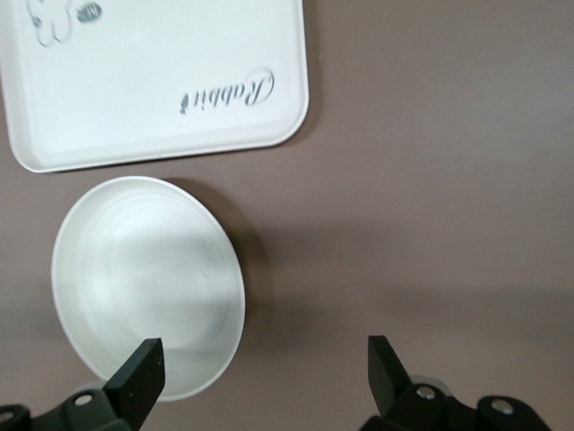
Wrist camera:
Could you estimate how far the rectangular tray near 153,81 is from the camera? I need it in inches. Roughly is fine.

12 inches

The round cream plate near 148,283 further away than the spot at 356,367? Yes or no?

yes

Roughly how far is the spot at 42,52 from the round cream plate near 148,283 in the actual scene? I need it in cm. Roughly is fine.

25 centimeters

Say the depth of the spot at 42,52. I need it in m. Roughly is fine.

0.33 meters

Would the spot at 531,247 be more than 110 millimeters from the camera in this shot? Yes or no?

yes

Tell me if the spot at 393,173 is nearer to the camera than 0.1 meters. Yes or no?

no

